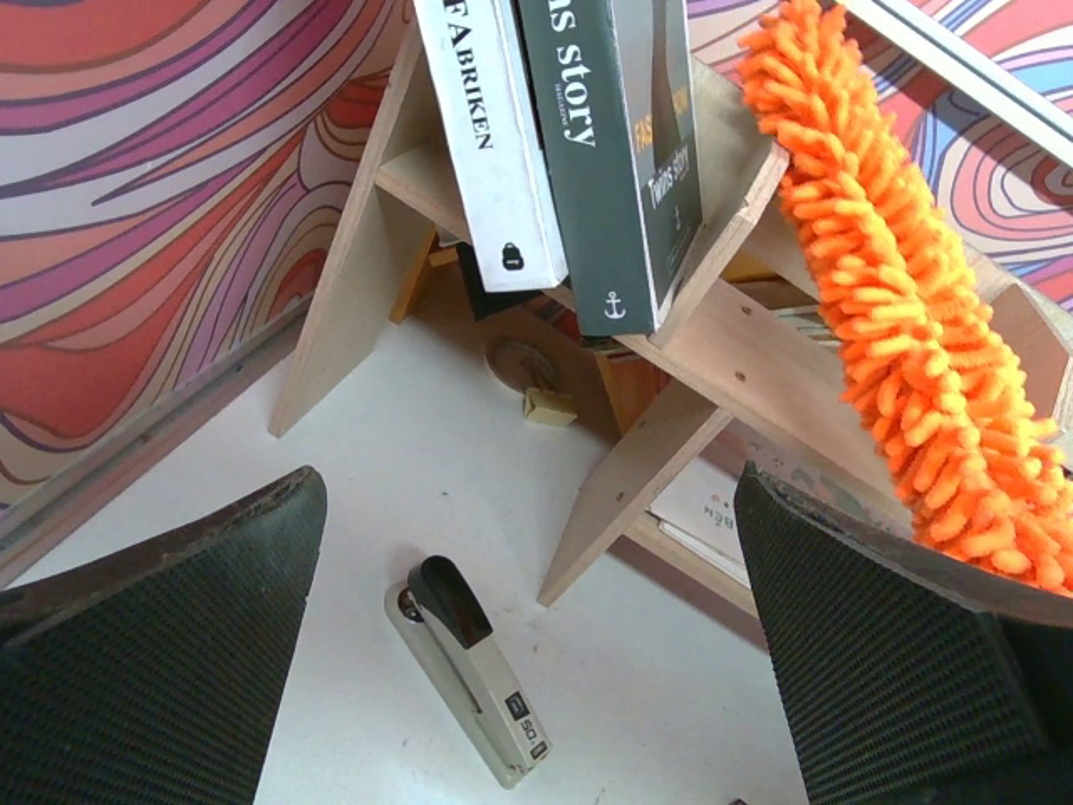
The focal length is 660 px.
Prompt: Compute the real length of the grey stapler.
Response: approx. 14.2 cm

Prompt: Tell me the distance between the camera and the grey stapler.
Response: approx. 43.0 cm

